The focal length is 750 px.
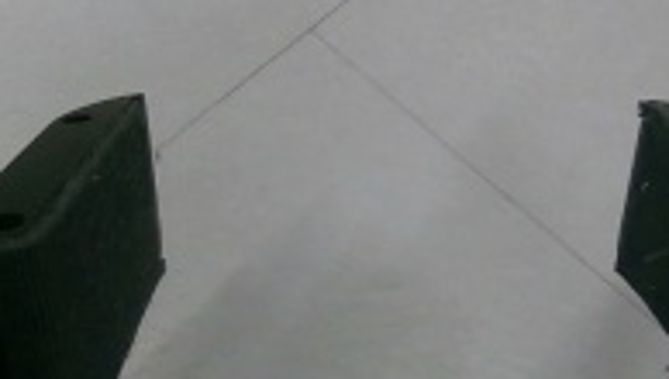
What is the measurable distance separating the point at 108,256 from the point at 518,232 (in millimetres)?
74

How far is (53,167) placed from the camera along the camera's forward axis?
0.280ft

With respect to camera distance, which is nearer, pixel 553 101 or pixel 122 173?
pixel 122 173

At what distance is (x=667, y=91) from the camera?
14.5cm

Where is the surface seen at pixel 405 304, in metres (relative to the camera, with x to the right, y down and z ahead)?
(0.012, 0.020, 0.128)

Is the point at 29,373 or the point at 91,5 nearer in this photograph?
the point at 29,373

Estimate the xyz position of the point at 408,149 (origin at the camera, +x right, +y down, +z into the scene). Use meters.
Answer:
(0.014, -0.007, 0.141)

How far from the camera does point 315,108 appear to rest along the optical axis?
145mm

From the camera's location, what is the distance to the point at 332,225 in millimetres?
134

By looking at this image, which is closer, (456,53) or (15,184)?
(15,184)

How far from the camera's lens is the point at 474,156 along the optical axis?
140mm

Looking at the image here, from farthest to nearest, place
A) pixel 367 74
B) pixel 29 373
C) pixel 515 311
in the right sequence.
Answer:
pixel 367 74 → pixel 515 311 → pixel 29 373

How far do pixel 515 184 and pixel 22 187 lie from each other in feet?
0.287

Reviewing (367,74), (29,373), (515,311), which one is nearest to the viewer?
(29,373)

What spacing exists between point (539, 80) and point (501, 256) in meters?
0.038

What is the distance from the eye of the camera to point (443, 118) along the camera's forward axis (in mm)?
144

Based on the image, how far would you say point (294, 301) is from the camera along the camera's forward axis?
128mm

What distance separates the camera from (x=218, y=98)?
14.6 cm

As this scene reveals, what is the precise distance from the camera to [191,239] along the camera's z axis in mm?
134

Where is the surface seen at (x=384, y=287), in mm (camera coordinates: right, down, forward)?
(9, 17, 129)

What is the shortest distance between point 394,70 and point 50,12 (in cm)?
7.2

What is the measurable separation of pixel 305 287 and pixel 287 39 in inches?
2.07

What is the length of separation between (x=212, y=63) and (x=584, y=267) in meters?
0.081
